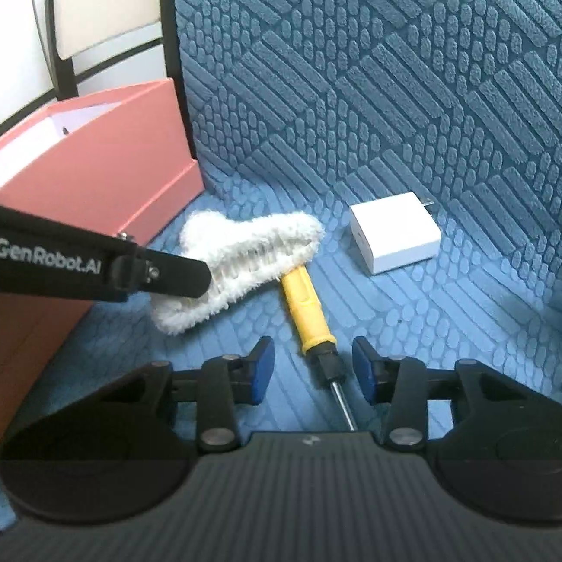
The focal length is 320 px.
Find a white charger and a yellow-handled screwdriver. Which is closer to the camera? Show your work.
White charger: pixel (395, 231), depth ~ 21.3 cm
Yellow-handled screwdriver: pixel (318, 342), depth ~ 17.2 cm
Depths: 17.2 < 21.3
Answer: yellow-handled screwdriver
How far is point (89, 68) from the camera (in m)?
0.474
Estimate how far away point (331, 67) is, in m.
0.190
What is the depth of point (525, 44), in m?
0.124
